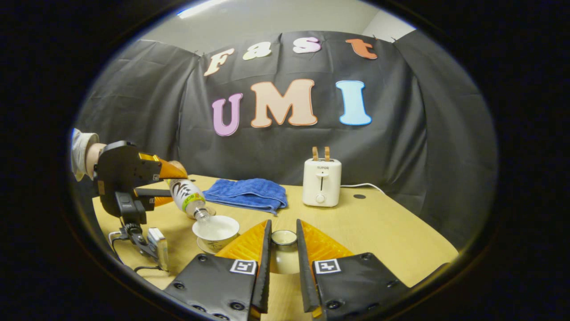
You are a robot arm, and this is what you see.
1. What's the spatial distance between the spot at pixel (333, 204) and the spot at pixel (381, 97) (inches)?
It's about 25.8 in.
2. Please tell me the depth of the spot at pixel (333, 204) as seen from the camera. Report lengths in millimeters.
Somewhere near 446 mm.
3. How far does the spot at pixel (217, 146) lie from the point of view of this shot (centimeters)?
The spot at pixel (217, 146) sits about 88.2 cm away.
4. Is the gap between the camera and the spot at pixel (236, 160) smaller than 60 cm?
no
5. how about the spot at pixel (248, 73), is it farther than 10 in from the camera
yes
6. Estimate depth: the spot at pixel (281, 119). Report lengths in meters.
Looks like 0.751 m.
